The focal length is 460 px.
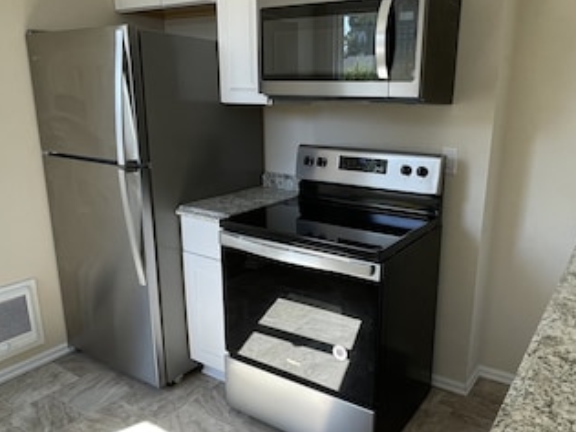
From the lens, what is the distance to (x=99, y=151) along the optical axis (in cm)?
223

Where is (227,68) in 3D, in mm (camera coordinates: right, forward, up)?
(-261, 2290, 698)

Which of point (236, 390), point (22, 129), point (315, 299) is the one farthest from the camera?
point (22, 129)

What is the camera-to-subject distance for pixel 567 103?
1.87 meters

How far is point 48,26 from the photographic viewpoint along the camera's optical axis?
8.27ft

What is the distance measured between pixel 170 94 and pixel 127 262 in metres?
0.80

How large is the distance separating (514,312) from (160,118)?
1899 mm

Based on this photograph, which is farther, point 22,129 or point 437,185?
point 22,129

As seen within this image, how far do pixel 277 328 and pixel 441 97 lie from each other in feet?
3.78

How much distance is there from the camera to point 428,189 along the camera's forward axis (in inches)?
78.3

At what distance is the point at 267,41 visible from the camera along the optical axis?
1.94 metres

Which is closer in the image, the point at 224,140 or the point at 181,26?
the point at 224,140

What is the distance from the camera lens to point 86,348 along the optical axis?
8.77ft

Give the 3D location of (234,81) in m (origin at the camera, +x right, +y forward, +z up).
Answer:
(-0.23, 2.28, 0.64)

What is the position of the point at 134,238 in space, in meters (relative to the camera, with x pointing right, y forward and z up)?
(-0.67, 2.22, -0.11)

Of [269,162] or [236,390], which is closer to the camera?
[236,390]

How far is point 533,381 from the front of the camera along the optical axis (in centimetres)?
78

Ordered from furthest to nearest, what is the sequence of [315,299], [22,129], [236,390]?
[22,129]
[236,390]
[315,299]

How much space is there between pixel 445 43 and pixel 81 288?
2156 mm

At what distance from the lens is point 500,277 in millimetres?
2174

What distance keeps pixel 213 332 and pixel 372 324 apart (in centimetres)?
96

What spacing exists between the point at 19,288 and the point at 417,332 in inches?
79.5

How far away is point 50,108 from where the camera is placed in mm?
2429
